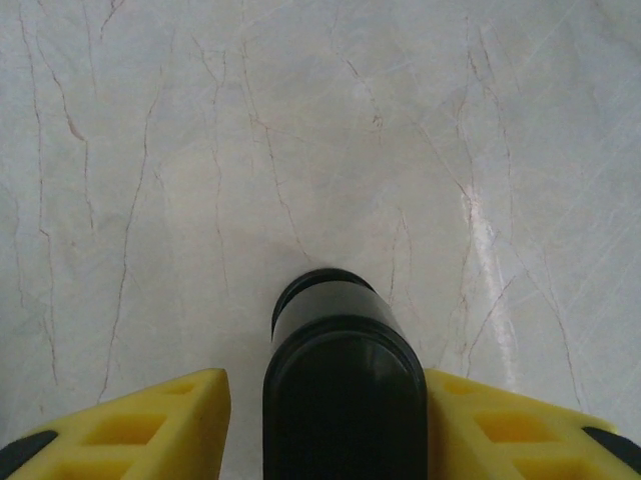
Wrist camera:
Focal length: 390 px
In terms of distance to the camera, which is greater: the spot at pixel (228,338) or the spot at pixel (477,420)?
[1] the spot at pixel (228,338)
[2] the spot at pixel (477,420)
1

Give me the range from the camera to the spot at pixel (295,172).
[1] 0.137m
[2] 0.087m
1

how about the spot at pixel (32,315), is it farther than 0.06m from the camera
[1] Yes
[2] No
1

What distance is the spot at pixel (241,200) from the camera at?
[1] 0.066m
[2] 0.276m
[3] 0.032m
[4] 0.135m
4

